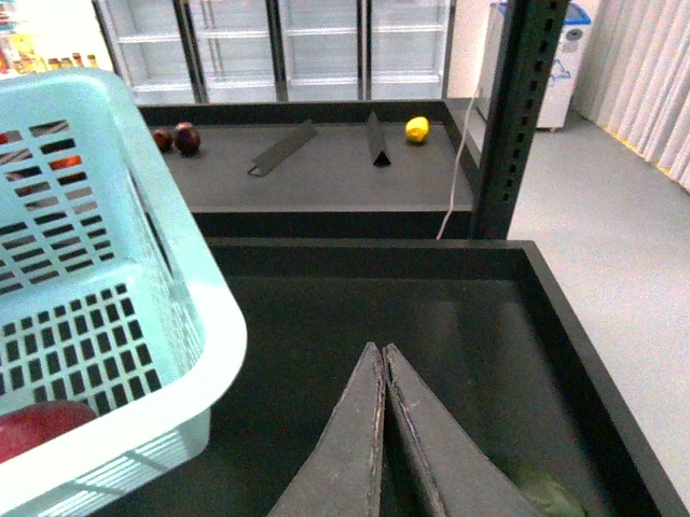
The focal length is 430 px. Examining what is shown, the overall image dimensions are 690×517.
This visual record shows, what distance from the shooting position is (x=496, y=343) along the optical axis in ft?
2.110

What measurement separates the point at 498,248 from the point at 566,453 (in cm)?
34.4

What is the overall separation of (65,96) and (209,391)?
0.261m

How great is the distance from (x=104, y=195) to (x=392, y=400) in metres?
0.361

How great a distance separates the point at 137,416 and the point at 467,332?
57.1 cm

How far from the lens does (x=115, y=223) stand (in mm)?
383

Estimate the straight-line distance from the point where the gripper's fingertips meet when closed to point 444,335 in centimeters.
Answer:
58.4

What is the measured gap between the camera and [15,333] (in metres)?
0.377

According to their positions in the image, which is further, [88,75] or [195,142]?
[195,142]

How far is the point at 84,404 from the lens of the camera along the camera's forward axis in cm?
31.3

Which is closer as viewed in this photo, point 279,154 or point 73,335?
point 73,335

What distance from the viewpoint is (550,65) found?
57.9 centimetres

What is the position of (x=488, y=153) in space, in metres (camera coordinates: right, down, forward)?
(0.234, -0.180, 0.698)

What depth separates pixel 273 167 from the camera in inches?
45.13

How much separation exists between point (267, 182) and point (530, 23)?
0.690m

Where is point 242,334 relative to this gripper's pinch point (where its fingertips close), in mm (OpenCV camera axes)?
(-52, 8, 83)

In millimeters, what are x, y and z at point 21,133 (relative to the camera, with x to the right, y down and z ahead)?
(-228, -92, 299)

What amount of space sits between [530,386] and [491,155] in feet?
1.186

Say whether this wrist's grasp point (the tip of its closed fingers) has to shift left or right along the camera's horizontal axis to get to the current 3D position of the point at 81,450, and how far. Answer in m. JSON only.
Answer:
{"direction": "left", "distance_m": 0.102}

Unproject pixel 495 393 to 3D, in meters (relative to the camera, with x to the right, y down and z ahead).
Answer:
(0.199, 0.173, 0.567)

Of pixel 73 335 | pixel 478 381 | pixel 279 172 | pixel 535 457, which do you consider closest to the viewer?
pixel 73 335

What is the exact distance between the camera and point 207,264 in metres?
0.206

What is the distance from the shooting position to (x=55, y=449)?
15.2 cm

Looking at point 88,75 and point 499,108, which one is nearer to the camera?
point 88,75

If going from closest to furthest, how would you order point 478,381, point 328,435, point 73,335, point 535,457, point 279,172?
point 328,435 < point 73,335 < point 535,457 < point 478,381 < point 279,172

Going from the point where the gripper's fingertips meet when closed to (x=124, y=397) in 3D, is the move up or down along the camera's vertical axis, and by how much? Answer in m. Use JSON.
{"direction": "down", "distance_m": 0.087}

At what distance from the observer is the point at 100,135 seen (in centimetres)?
32.3
